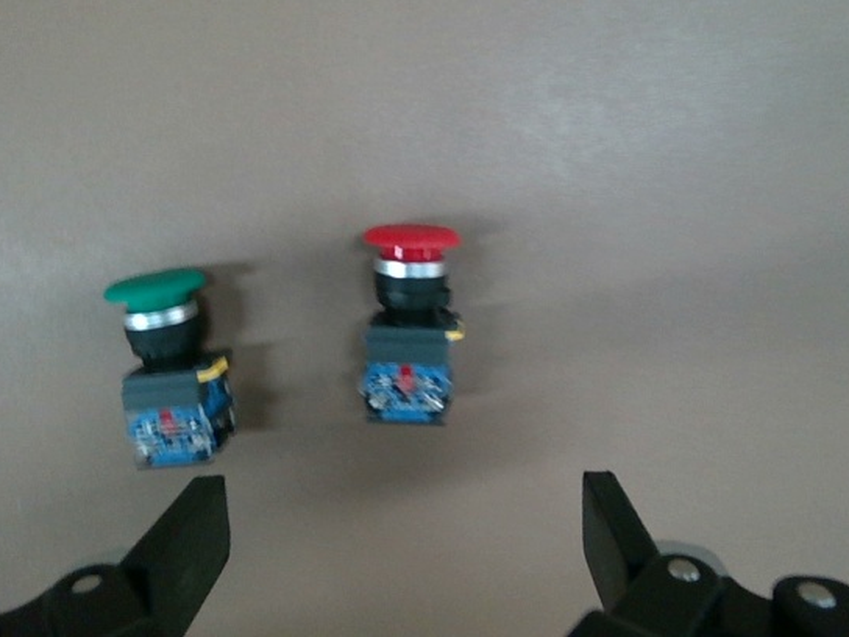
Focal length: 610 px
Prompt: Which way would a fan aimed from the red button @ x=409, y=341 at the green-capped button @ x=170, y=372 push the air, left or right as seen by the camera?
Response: Left.

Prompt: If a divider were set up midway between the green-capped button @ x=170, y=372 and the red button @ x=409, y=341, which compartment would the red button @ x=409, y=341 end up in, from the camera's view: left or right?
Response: Right.

